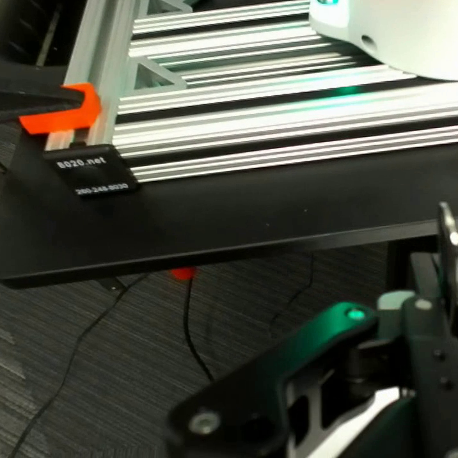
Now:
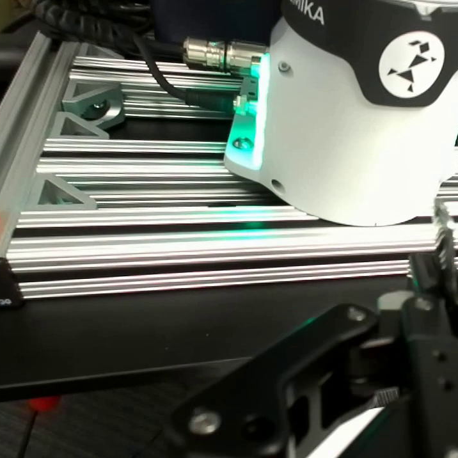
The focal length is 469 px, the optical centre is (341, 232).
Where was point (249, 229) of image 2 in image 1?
[342, 96]
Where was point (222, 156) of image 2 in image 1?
[307, 16]
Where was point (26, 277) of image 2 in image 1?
[135, 162]
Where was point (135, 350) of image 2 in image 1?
[241, 227]
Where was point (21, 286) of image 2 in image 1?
[133, 171]
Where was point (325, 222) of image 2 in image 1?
[425, 80]
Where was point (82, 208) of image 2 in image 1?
[174, 89]
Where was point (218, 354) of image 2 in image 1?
[319, 229]
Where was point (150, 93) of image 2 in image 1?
out of view
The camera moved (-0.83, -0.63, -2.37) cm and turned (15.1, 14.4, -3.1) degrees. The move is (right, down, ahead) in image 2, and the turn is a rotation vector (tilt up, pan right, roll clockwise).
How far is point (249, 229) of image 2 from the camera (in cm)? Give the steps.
Same point in image 1: (342, 96)
Lens distortion: small
With the camera's turn undone = (342, 96) rotated by (-15.1, -14.4, 3.1) degrees = (227, 219)
Disparity in x = 227 − 249 = -22 px
Pixels from centre = 227 − 341 = -114 px
Depth = (focal length × move right − pixels from centre × move ahead) ÷ disparity = (469 × (-0.83) − (-114) × (-2.37)) ÷ (-22) = (-389.27 − 270.18) ÷ (-22) = -659.45 ÷ (-22) = 30.0 cm
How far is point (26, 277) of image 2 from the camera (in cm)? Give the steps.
Same point in image 1: (135, 162)
Lens distortion: small
With the camera's turn undone = (135, 162) rotated by (-15.1, -14.4, 3.1) degrees = (-23, 269)
Disparity in x = -23 − 26 = -49 px
Pixels from centre = -23 − 341 = -364 px
Depth = (focal length × move right − pixels from centre × move ahead) ÷ disparity = (469 × (-0.83) − (-364) × (-2.37)) ÷ (-49) = (-389.27 − 862.68) ÷ (-49) = -1251.95 ÷ (-49) = 25.6 cm
